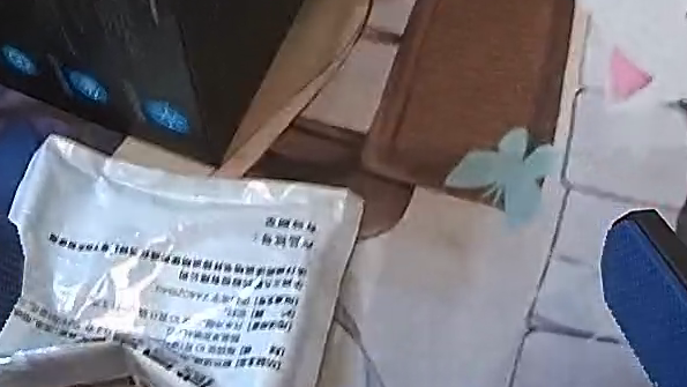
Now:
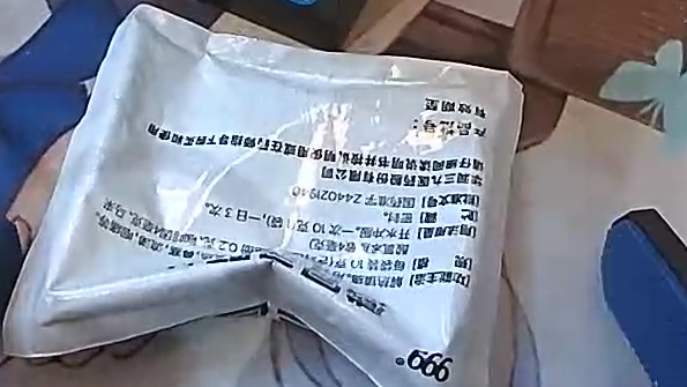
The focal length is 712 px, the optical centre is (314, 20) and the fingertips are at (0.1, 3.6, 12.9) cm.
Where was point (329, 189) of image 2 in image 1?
[185, 288]
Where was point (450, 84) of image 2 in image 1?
[292, 203]
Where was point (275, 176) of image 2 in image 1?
[143, 276]
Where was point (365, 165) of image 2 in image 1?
[213, 270]
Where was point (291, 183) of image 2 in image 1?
[155, 282]
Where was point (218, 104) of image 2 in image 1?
[105, 218]
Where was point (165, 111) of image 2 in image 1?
[64, 223]
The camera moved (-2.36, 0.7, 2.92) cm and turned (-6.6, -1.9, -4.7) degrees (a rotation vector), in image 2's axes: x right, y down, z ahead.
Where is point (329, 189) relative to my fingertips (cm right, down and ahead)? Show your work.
Same point in image 1: (185, 288)
Lens distortion: too large to triangulate
Estimated depth ≈ 11.2 cm
Right of the camera = (x - centre x) * depth / focal length = (329 - 314) * 11.2 / 712 = 0.2 cm
Down from the camera = (y - centre y) * depth / focal length = (189 - 20) * 11.2 / 712 = 2.7 cm
Offset = (right, down, depth) - fingertips = (0.2, 2.7, 11.2) - (0.1, 3.6, 12.9) = (0.1, -0.9, -1.7) cm
Would the fingertips close on that exact spot? maybe
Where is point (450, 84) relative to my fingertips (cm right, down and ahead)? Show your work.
Same point in image 1: (292, 203)
Lens distortion: small
Corrected for the turn = (292, 203) rotated by (6.6, 1.9, 4.7) degrees = (305, 116)
Parallax in x = 305 - 450 = -145 px
Pixels from centre = 305 - 314 = -9 px
Depth = (focal length * move right - pixels from centre * move ahead) / parallax = (712 * (-2.36) - (-9) * 2.92) / (-145) = (-1680.32 - (-26.28)) / (-145) = -1654.04 / (-145) = 11.4 cm
Right of the camera = (x - centre x) * depth / focal length = (450 - 314) * 11.4 / 712 = 2.2 cm
Down from the camera = (y - centre y) * depth / focal length = (84 - 20) * 11.4 / 712 = 1.0 cm
Offset = (right, down, depth) - fingertips = (2.2, 1.0, 11.4) - (0.1, 3.6, 12.9) = (2.1, -2.6, -1.5) cm
Would the fingertips close on that exact spot? no
